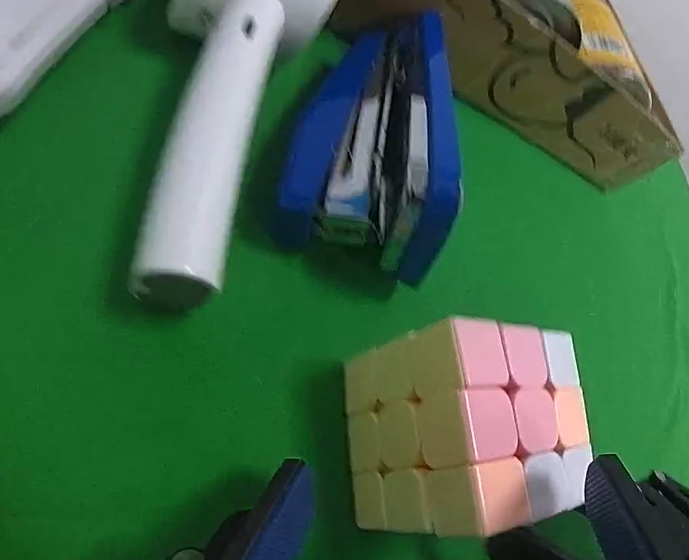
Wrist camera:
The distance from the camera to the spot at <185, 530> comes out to 116 mm.
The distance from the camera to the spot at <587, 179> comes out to 324 mm.
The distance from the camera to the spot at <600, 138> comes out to 278 mm.
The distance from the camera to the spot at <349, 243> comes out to 183 mm.
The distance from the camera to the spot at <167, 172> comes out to 131 mm.
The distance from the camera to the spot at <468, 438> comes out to 115 mm.
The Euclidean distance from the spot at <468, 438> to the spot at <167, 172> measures 112 mm.
